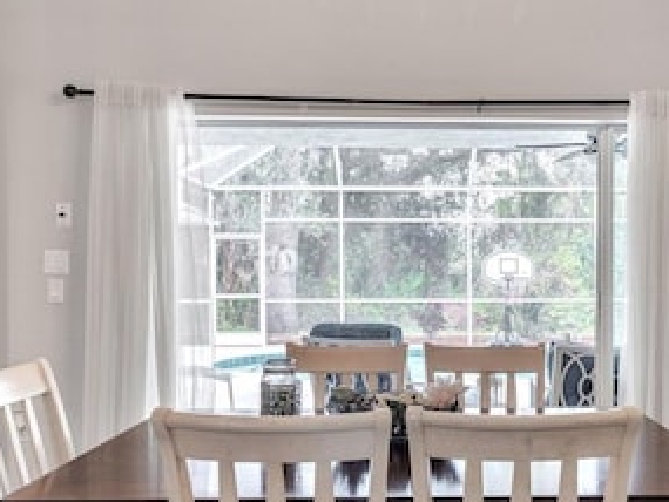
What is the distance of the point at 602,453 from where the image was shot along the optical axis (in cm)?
135

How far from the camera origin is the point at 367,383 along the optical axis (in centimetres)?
273

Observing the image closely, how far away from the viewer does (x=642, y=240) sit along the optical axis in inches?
145

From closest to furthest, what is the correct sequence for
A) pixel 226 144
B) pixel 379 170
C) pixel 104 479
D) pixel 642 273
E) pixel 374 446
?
pixel 374 446
pixel 104 479
pixel 642 273
pixel 226 144
pixel 379 170

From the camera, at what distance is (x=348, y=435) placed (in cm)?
137

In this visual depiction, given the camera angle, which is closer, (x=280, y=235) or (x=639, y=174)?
(x=639, y=174)

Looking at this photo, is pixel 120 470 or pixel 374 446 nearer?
pixel 374 446

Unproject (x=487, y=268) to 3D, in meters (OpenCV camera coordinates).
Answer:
(1.22, 0.14, 6.35)

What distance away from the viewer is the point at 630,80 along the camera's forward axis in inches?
152

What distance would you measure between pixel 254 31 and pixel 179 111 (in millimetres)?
526

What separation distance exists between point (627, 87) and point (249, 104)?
1.82 m

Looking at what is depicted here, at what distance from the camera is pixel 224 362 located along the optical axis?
6.35 metres

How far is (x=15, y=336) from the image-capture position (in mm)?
4018

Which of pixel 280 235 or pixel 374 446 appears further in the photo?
pixel 280 235

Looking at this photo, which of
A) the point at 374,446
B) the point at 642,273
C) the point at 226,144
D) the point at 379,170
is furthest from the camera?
the point at 379,170

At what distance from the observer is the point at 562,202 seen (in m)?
6.30

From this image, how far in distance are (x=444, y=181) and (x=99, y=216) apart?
3.25m

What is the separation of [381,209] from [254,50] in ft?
8.58

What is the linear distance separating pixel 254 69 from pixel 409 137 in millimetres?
1319

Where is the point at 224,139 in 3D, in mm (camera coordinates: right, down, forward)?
(-552, -564, 4281)

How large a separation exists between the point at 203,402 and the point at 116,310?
1.91 feet

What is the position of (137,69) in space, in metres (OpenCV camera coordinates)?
(-0.92, -0.86, 4.03)

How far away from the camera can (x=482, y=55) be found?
3918mm
